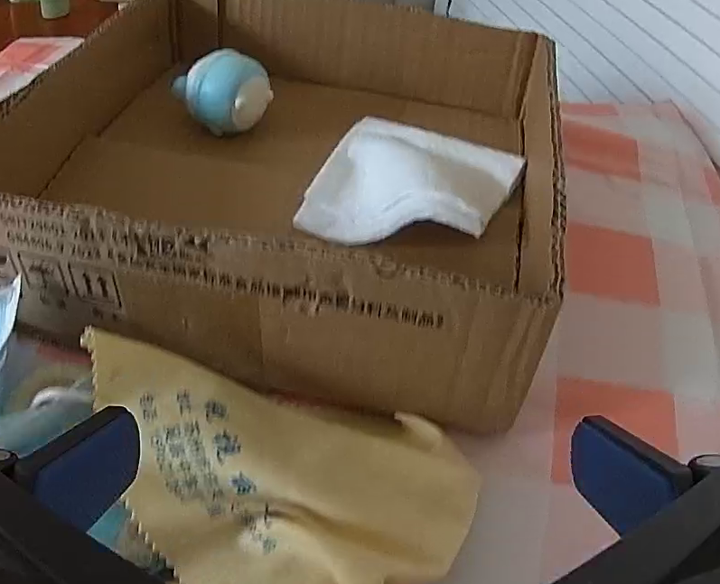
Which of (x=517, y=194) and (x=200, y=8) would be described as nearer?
(x=517, y=194)

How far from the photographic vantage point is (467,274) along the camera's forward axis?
30.2cm

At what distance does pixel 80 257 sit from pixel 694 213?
34.2cm

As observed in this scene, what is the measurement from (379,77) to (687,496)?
1.226 feet

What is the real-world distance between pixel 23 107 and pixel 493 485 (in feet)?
0.877

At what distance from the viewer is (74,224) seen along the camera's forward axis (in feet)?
0.713

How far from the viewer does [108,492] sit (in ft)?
0.406

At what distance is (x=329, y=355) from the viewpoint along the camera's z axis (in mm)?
236

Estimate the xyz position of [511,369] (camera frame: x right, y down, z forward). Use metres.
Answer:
(0.051, 0.026, 0.222)

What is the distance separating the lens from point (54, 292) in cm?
24.6

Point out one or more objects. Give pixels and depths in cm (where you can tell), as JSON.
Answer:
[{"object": "cardboard box", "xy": [289, 292], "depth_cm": 21.9}, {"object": "checked worktop", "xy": [647, 427]}]

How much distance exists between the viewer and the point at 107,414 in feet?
0.429

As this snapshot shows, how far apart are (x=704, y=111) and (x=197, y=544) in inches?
18.13

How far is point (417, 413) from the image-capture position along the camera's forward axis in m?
0.252

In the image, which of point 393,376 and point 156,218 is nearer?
point 393,376

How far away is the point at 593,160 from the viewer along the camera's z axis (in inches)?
15.87

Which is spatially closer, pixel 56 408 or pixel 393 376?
pixel 56 408

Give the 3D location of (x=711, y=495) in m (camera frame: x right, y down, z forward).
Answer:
(0.050, 0.030, 0.084)
